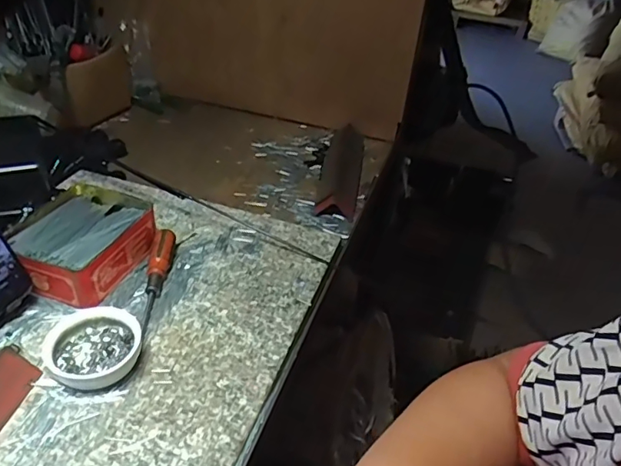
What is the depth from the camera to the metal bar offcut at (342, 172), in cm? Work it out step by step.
Opposite edges: (349, 123), (334, 214)
Actual size across the view ≈ 13.1 cm
Apparent size = sqrt((349 - 334)^2 + (214 - 123)^2) = 92 px
Focal length ≈ 520 px
Distance from the camera = focal length * actual size / apparent size = 520 * 13.1 / 92 = 74.0 cm
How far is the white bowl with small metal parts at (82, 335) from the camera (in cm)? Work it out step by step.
Opposite edges: (41, 348), (141, 348)
Actual size across the view ≈ 8.1 cm
Apparent size = 141 - 41 = 100 px
Distance from the camera = focal length * actual size / apparent size = 520 * 8.1 / 100 = 42.1 cm
